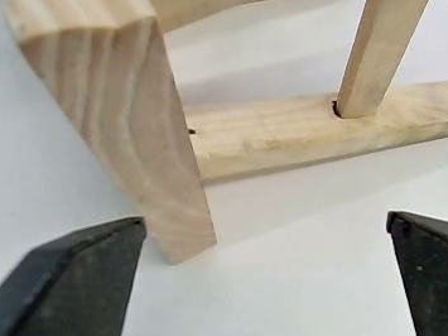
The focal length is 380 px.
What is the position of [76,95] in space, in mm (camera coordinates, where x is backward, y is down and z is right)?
(-90, -16, -32)

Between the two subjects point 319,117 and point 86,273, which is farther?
point 319,117

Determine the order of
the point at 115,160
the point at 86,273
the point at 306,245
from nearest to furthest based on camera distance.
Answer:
the point at 86,273 → the point at 115,160 → the point at 306,245

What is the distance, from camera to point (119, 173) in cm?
11.7

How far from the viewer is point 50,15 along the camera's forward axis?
0.081 m

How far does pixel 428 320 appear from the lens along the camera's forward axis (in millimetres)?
74

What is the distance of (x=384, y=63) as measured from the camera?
0.184 metres

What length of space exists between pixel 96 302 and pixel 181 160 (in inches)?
2.12

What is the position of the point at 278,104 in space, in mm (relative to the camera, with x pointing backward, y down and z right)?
(-219, -36, 31)

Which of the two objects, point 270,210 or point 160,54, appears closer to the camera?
point 160,54

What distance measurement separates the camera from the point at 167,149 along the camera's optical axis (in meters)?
0.116

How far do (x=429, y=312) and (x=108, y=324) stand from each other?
6.8 cm

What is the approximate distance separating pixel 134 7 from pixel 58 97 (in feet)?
0.084

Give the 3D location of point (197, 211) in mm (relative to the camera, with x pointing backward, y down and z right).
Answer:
(-151, 17, -10)

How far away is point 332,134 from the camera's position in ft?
0.683

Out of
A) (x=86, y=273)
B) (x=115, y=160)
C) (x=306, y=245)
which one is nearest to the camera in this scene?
(x=86, y=273)

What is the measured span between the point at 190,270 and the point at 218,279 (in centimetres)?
1.4

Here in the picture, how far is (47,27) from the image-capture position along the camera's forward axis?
7.9cm

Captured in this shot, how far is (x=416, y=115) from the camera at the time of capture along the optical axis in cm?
21.9

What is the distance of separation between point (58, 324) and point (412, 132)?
8.32 inches

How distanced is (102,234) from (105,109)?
30 mm

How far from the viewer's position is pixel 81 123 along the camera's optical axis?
9.6cm
